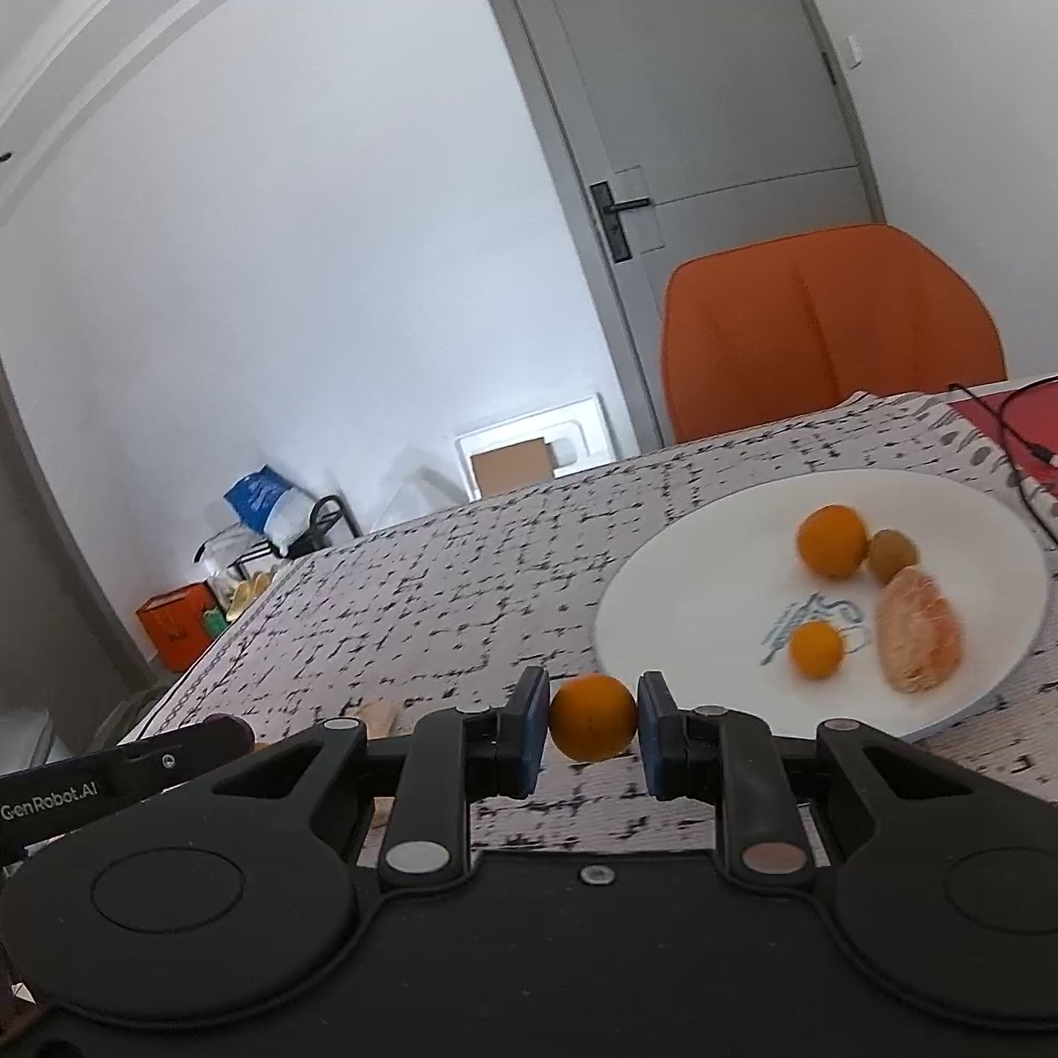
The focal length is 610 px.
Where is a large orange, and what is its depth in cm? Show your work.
Position in the image: (591, 710)
Edges: (592, 675), (592, 762)
Span in the image = 762 - 675 = 87 px
Real span ≈ 1.8 cm
Distance from the camera = focal length × real span / span in the image = 610 × 1.8 / 87 = 12.6 cm
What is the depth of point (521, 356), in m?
1.713
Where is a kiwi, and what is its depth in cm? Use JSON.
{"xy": [894, 548], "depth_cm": 26.8}
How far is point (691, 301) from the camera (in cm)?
72.4
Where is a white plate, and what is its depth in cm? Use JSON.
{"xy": [709, 601], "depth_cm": 30.6}
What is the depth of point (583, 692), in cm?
12.2
